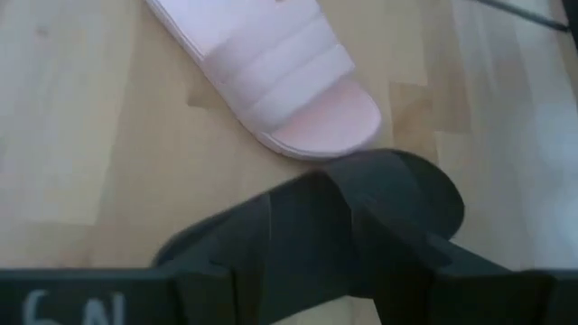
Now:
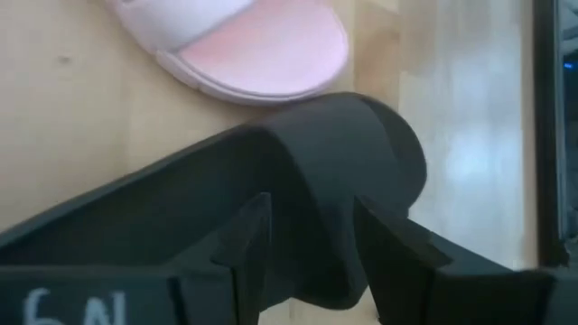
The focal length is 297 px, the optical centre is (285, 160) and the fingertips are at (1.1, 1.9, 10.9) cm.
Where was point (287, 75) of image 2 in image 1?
[337, 139]
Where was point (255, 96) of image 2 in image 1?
[316, 154]
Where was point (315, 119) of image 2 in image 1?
[354, 164]
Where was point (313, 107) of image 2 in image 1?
[355, 159]
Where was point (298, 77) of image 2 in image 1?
[344, 139]
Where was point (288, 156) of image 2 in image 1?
[335, 187]
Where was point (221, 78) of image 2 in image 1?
[296, 144]
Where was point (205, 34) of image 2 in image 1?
[287, 119]
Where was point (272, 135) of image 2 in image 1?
[325, 176]
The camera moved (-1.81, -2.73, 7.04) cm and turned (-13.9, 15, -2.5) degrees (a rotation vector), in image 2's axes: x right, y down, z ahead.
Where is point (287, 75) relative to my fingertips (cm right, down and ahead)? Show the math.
Match in image 1: (337, 139)
Lens distortion: small
Corrected for the turn = (337, 139) rotated by (13.9, -15, 2.5) degrees = (261, 65)
Parallax in x = 261 - 287 = -26 px
Pixels from centre = 261 - 285 = -24 px
Depth = (focal length · move right - pixels from centre · move ahead) / parallax = (297 · (-1.81) - (-24) · 7.04) / (-26) = (-537.57 - (-168.96)) / (-26) = -368.61 / (-26) = 14.2 cm
Right of the camera = (x - centre x) · depth / focal length = (287 - 285) · 14.2 / 297 = 0.1 cm
Down from the camera = (y - centre y) · depth / focal length = (75 - 160) · 14.2 / 297 = -4.1 cm
Offset = (right, down, depth) - fingertips = (0.1, -4.1, 14.2) - (1.1, 1.9, 10.9) = (-1.0, -6.0, 3.3) cm
Between the fingers? no
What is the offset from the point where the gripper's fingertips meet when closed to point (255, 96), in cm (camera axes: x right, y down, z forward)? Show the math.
Match in image 1: (316, 154)
Lens distortion: small
Corrected for the turn = (316, 154) rotated by (13.9, -15, 2.5) degrees = (239, 79)
Parallax in y = 79 - 96 = -17 px
Pixels from centre = 79 - 160 = -81 px
Depth = (focal length · move down - pixels from centre · move ahead) / parallax = (297 · (-2.73) - (-81) · 7.04) / (-17) = (-810.81 - (-570.24)) / (-17) = -240.57 / (-17) = 14.2 cm
Right of the camera = (x - centre x) · depth / focal length = (255 - 285) · 14.2 / 297 = -1.4 cm
Down from the camera = (y - centre y) · depth / focal length = (96 - 160) · 14.2 / 297 = -3.1 cm
Offset = (right, down, depth) - fingertips = (-1.4, -3.1, 14.2) - (1.1, 1.9, 10.9) = (-2.5, -5.0, 3.3) cm
Between the fingers? no
